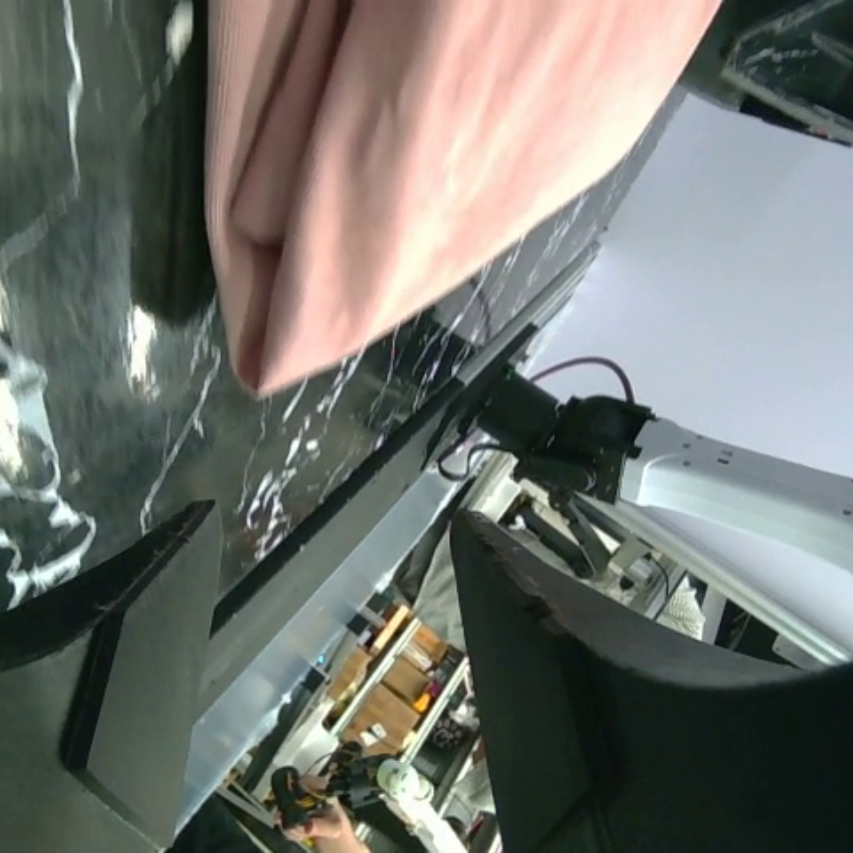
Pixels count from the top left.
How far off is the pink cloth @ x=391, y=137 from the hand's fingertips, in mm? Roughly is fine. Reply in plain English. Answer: About 77 millimetres.
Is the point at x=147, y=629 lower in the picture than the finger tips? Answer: Yes.
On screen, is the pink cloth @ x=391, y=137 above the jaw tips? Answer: Yes.
